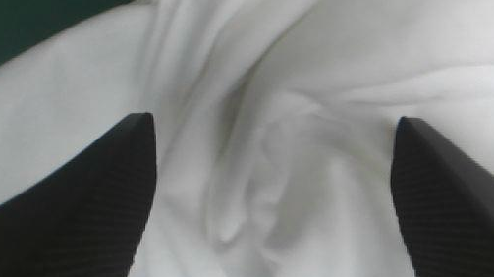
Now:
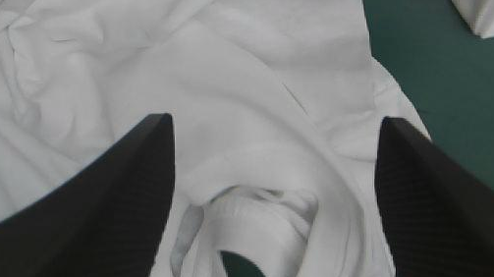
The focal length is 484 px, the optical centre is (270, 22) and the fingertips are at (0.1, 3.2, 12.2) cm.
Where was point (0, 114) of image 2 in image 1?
[181, 215]
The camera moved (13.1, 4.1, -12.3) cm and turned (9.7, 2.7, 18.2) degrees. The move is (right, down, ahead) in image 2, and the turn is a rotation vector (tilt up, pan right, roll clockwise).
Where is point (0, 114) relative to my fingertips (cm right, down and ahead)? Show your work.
Same point in image 1: (181, 215)
Lens distortion: small
Corrected for the turn = (181, 215) rotated by (-9.7, -2.7, -18.2) degrees = (233, 343)
Parallax in x = 233 − 0 = 233 px
Pixels from centre = 233 − 270 = -37 px
Depth = (focal length × move right − pixels from centre × move ahead) ÷ parallax = (484 × 13.1 − (-37) × (-12.3)) ÷ 233 = (6340.4 − 455.1) ÷ 233 = 5885.3 ÷ 233 = 25.3 cm
Right of the camera ≈ -14.0 cm
Down from the camera ≈ 4.7 cm
Offset = (right, down, depth) − fingertips = (-14.0, 4.7, 25.3) − (0.1, 3.2, 12.2) = (-14.1, 1.5, 13.1) cm
Between the fingers? no
